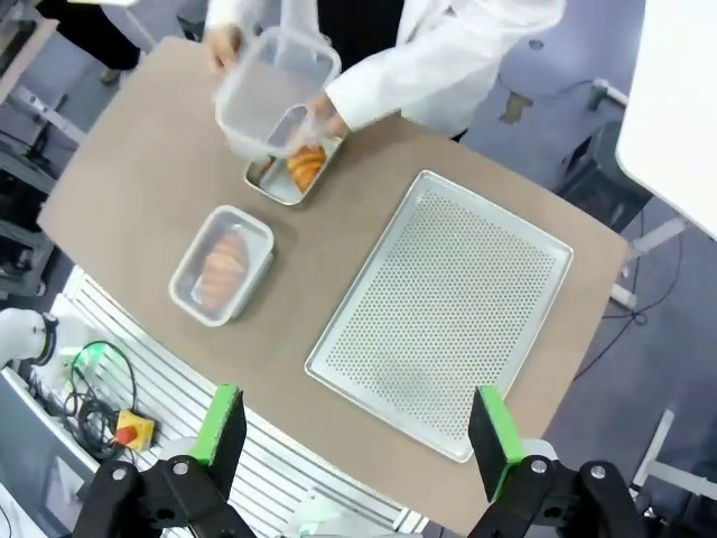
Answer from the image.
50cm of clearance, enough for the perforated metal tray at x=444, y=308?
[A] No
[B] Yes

[B]

